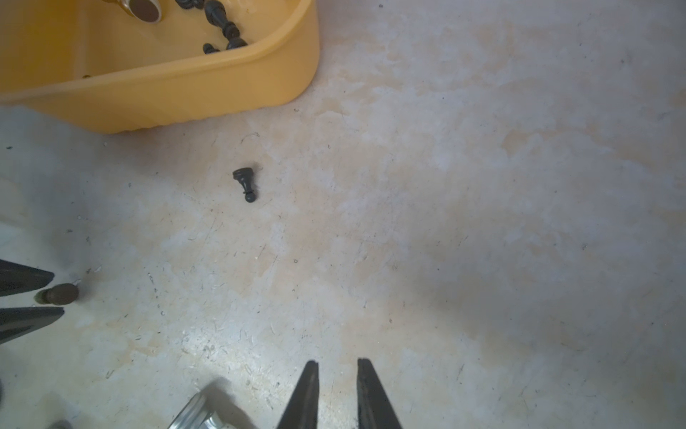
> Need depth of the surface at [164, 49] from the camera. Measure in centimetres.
Maybe 21.3 centimetres.
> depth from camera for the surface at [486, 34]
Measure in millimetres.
Looks like 185 millimetres.
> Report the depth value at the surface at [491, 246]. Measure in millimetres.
169 millimetres or so.
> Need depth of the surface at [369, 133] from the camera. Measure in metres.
I'd say 0.187 metres.
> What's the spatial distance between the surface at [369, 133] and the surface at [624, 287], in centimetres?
My estimate is 19.6 centimetres.
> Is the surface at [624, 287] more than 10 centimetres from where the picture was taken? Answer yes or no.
yes
